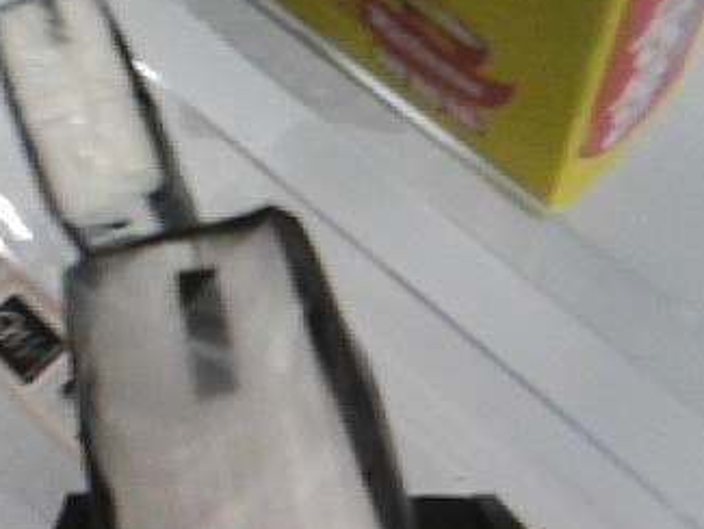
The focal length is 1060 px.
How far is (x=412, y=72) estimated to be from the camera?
0.200m

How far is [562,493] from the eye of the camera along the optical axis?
0.332 metres

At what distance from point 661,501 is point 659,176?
11.0 centimetres

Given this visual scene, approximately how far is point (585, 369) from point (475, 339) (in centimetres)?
3.6

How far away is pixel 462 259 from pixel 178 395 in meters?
0.280

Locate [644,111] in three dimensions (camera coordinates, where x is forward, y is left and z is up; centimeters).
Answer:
(20.1, -5.3, 2.8)

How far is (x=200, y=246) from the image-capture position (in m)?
0.092

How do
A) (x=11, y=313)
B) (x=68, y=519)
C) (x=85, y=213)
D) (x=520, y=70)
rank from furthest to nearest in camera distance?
(x=11, y=313)
(x=85, y=213)
(x=520, y=70)
(x=68, y=519)

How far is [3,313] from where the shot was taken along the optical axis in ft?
0.851

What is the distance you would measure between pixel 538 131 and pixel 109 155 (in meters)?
0.082

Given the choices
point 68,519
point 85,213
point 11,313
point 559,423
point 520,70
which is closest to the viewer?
point 68,519

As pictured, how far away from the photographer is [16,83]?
0.694ft

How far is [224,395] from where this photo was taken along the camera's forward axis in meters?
0.087

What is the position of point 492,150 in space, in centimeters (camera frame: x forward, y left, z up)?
(20.4, -2.6, 2.1)

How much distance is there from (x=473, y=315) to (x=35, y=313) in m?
0.151

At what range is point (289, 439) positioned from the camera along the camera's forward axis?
0.086 metres

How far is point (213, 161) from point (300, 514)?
30.0 centimetres

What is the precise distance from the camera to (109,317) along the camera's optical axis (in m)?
0.090

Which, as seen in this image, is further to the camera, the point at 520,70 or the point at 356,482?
the point at 520,70

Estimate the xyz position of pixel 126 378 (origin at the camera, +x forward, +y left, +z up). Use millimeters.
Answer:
(88, 19, -10)

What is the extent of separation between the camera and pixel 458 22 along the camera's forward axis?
176 mm

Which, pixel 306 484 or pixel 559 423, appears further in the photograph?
pixel 559 423

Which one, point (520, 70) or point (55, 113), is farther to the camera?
point (55, 113)
